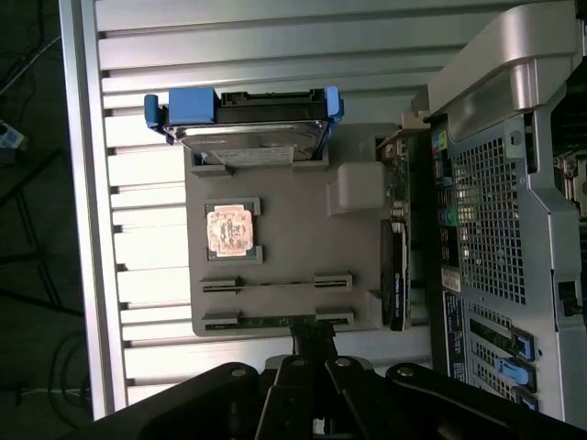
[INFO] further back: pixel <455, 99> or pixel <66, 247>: pixel <66, 247>
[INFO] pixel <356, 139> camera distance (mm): 360
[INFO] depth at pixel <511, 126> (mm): 216
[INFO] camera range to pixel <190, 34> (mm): 365
